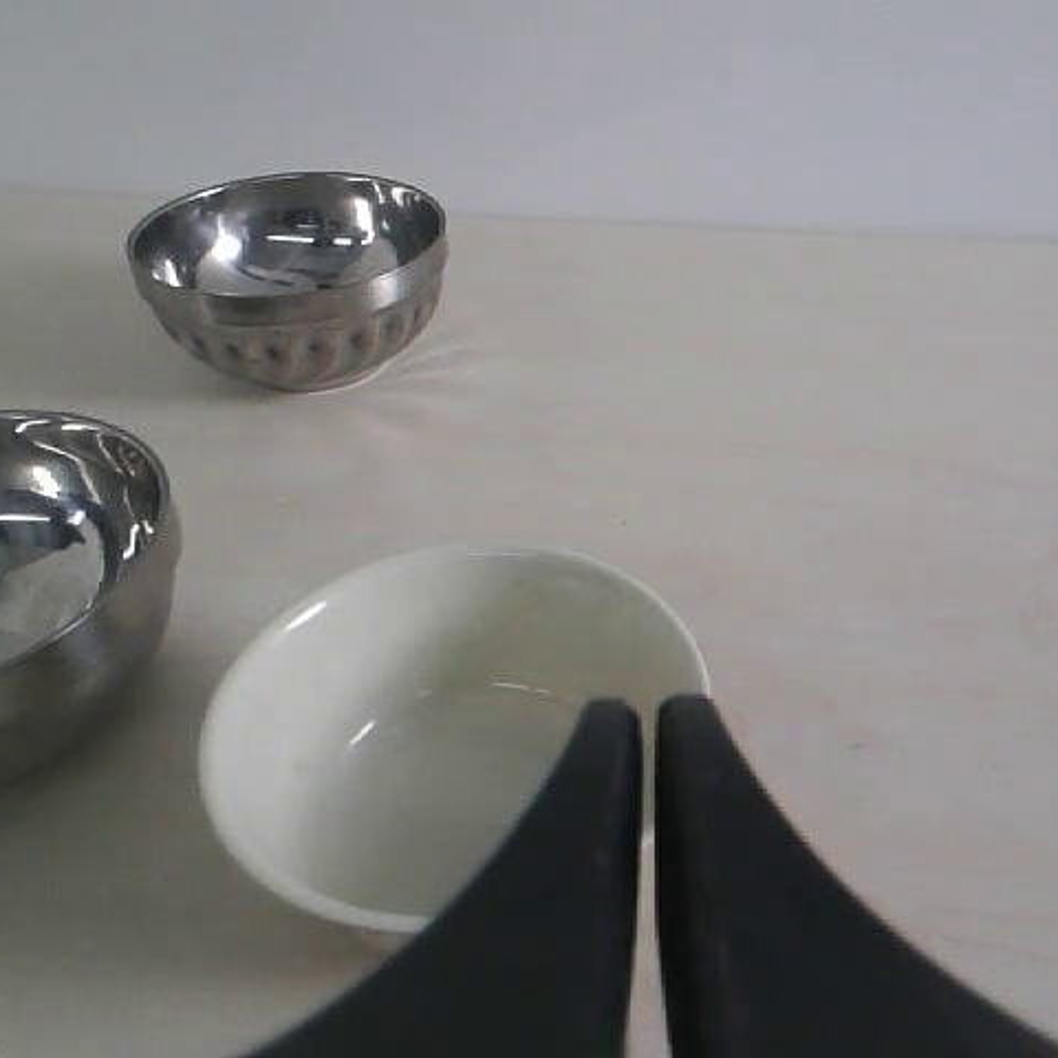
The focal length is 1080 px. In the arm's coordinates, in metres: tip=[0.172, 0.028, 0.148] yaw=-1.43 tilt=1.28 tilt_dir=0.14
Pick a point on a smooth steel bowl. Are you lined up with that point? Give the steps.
Smooth steel bowl: at (34, 580)
Going straight down, the gripper lands: below the picture
Offset right in the picture ≈ -0.198 m
Offset up in the picture ≈ 0.190 m
Picture right, in the arm's axes = (cos(yaw), sin(yaw)) = (cos(-1.43), sin(-1.43)) = (0.140, -0.990)
Picture up, in the arm's axes = (-sin(yaw), cos(yaw)) = (0.990, 0.140)
Move = offset right × picture right + offset up × picture up = -0.198 × (0.140, -0.990) + 0.190 × (0.990, 0.140) = (0.160, 0.223) m
Target = tip + move = (0.172, 0.028) + (0.160, 0.223) = (0.332, 0.251) m
Length of the move = √(0.160² + 0.223²) = 0.274 m
Lined up (within 0.02 m)? 0.274 ≥ 0.02, so no
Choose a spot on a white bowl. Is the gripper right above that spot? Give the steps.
White bowl: at (439, 724)
Going straight down, the gripper lands: below the picture
Offset right in the picture ≈ -0.065 m
Offset up in the picture ≈ 0.154 m
Picture right, in the arm's axes = (cos(yaw), sin(yaw)) = (cos(-1.43), sin(-1.43)) = (0.140, -0.990)
Picture up, in the arm's axes = (-sin(yaw), cos(yaw)) = (0.990, 0.140)
Move = offset right × picture right + offset up × picture up = -0.065 × (0.140, -0.990) + 0.154 × (0.990, 0.140) = (0.143, 0.086) m
Target = tip + move = (0.172, 0.028) + (0.143, 0.086) = (0.315, 0.114) m
Length of the move = √(0.143² + 0.086²) = 0.167 m
Lined up (within 0.02 m)? 0.167 ≥ 0.02, so no
